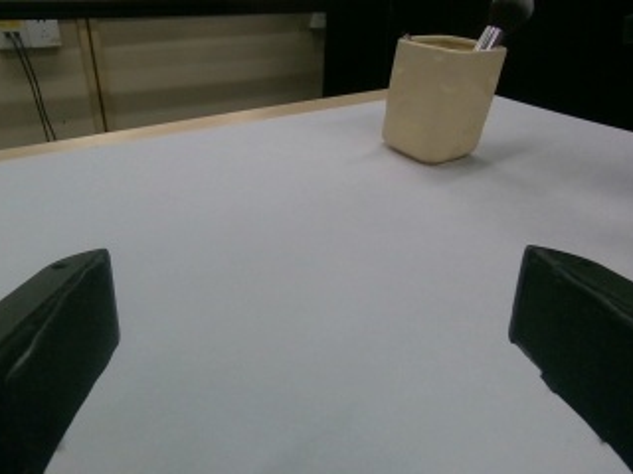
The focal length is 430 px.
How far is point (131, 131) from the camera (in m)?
0.528
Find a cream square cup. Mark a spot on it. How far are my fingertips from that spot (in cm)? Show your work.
Where the fingertips would meet: pixel (308, 265), depth ≈ 11.4 cm
Cream square cup: pixel (442, 95), depth ≈ 38.8 cm
Ahead = object depth - fingertip depth = 38.8 - 11.4 = 27.4 cm
Right of the fingertips ≈ 14.5 cm
Down from the fingertips ≈ -13.6 cm
Total distance = √(ahead² + right² + down²) = √(27.4² + 14.5² + (-13.6)²) = 33.9 cm
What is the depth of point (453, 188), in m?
0.388
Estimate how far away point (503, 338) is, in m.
0.235
